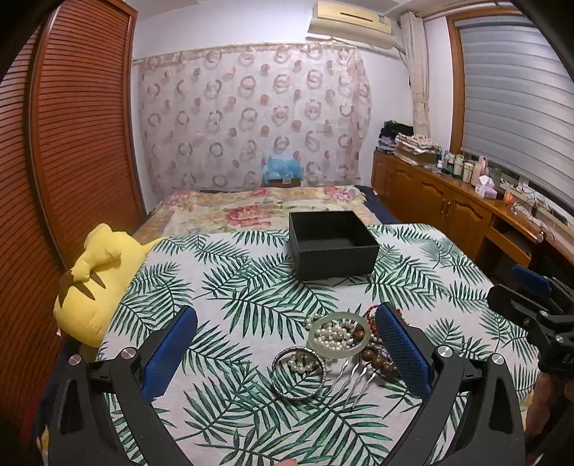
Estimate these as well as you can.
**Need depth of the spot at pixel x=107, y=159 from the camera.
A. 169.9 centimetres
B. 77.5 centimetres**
B

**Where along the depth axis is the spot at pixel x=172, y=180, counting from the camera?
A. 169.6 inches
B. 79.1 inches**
B

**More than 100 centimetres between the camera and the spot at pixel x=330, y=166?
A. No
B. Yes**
B

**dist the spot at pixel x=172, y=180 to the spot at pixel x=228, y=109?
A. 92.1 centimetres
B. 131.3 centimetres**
A

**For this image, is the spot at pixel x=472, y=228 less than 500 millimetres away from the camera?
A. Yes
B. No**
B

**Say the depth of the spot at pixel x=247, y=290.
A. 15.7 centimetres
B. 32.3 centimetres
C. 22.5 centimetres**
B

